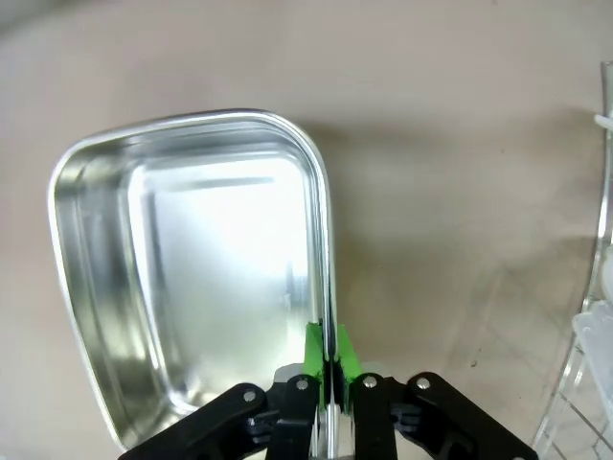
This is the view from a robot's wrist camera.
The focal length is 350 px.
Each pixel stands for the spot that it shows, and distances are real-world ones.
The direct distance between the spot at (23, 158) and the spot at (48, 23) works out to 0.102 meters.
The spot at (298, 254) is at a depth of 0.163 meters.
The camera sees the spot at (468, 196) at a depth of 0.165 meters.
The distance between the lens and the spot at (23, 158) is 0.187 meters.
